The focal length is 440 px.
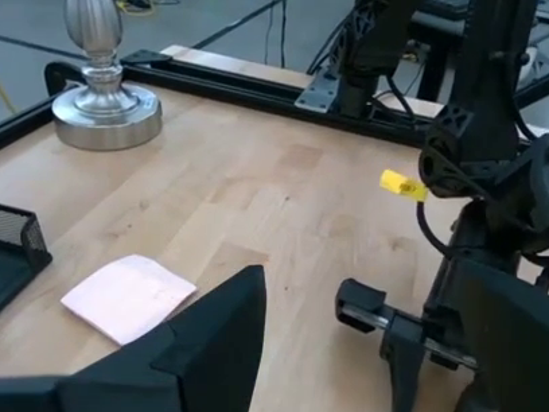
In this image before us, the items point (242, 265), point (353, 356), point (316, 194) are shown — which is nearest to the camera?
point (353, 356)

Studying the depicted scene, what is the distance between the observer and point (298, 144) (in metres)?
0.586

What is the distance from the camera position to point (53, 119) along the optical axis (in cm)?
59.3

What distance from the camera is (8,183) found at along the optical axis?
19.15 inches

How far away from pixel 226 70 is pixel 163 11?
339.1 centimetres

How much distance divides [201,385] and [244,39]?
353.5 centimetres

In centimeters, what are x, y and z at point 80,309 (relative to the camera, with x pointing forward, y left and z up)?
(35.4, 14.9, -8.0)

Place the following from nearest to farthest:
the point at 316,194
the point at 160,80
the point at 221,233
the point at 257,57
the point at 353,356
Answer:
the point at 353,356
the point at 221,233
the point at 316,194
the point at 160,80
the point at 257,57

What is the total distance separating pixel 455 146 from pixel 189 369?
11.10 inches

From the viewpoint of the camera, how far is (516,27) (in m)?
0.271

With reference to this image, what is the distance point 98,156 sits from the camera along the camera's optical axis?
0.536 metres

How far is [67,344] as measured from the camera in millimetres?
337

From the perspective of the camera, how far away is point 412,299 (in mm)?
384

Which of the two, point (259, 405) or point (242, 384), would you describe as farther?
point (259, 405)

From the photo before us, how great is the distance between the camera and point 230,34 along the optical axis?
3.405 metres

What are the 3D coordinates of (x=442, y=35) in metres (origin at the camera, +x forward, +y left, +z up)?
(0.930, -0.374, 0.379)

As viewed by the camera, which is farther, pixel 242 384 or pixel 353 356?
pixel 353 356

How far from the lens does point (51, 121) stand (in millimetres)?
591

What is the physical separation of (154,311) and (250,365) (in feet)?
0.936

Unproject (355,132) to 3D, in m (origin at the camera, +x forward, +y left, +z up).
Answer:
(0.621, -0.119, 0.106)

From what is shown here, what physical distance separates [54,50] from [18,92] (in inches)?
24.75

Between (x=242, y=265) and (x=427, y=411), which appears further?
(x=242, y=265)
